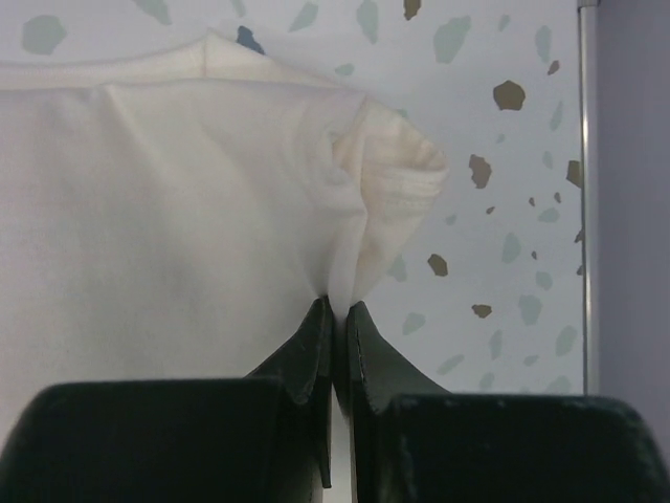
farther object (the spot at [281, 440] | the spot at [207, 202]) ... spot at [207, 202]
the spot at [258, 101] observed depth (meters) ... 0.15
depth reading for the spot at [341, 352] (meters) ... 0.10
the spot at [140, 265] z-depth (meters) ... 0.15
deeper object, the spot at [634, 226] vs the spot at [161, 289] ... spot at [634, 226]
